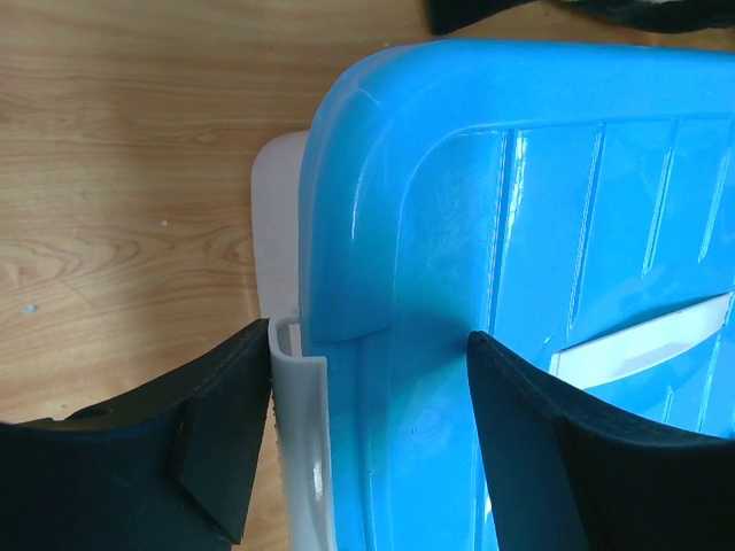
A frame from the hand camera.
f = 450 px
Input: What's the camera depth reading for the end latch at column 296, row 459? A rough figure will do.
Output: roughly 13 centimeters
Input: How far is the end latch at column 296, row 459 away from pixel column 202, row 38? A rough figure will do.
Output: roughly 23 centimeters
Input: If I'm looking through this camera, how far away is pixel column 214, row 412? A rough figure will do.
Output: roughly 9 centimeters
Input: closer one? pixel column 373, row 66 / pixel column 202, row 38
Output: pixel column 373, row 66
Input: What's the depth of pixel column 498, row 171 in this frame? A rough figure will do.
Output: roughly 13 centimeters
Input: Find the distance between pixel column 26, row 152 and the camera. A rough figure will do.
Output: roughly 22 centimeters
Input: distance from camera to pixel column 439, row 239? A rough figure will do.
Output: roughly 13 centimeters
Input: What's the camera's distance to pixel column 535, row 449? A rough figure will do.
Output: roughly 9 centimeters
